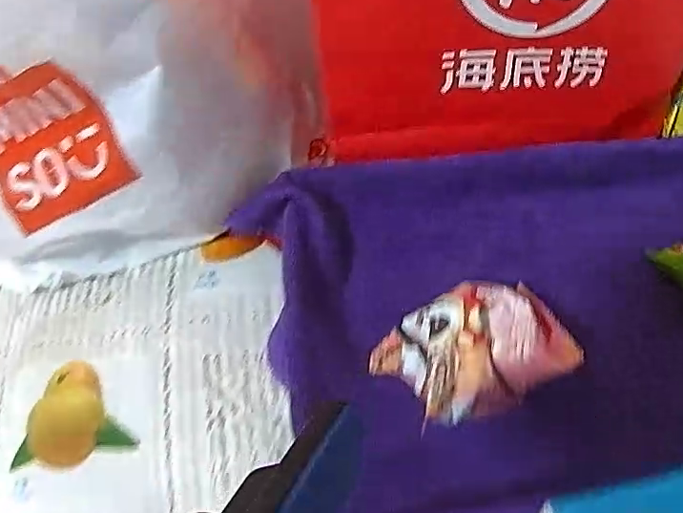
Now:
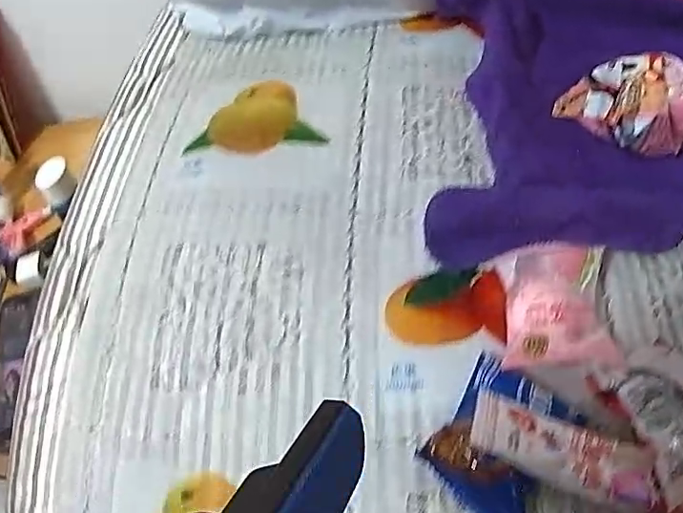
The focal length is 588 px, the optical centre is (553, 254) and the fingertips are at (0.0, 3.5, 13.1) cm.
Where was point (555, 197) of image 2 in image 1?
out of view
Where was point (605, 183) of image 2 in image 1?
[432, 475]
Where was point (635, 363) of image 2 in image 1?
out of view
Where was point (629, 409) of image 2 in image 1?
out of view
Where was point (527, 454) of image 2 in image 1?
out of view
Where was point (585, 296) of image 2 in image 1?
out of view
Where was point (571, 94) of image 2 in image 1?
[386, 346]
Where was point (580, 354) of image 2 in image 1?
out of view
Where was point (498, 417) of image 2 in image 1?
out of view
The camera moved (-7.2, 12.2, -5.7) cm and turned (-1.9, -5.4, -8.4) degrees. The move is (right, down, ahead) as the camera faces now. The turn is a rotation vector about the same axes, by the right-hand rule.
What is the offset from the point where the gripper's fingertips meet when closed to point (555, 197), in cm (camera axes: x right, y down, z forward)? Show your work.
Same point in image 1: out of view, so can't triangulate
Estimated depth ~ 27.0 cm
Right of the camera = (x - centre x) * depth / focal length = (555 - 553) * 27.0 / 588 = 0.1 cm
Down from the camera = (y - centre y) * depth / focal length = (197 - 254) * 27.0 / 588 = -2.6 cm
From the fingertips = (right, down, depth) - fingertips = (0.1, -2.6, 27.0) - (0.0, 3.5, 13.1) = (0.1, -6.1, 13.9) cm
Between the fingers? no
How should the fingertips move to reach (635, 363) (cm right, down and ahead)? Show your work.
Same point in image 1: out of view, so can't triangulate
Estimated depth ~ 24.8 cm
Right of the camera ~ 3.6 cm
Down from the camera ~ 4.7 cm
From the fingertips = (right, down, depth) - fingertips = (3.6, 4.7, 24.8) - (0.0, 3.5, 13.1) = (3.6, 1.2, 11.7) cm
Between the fingers? no
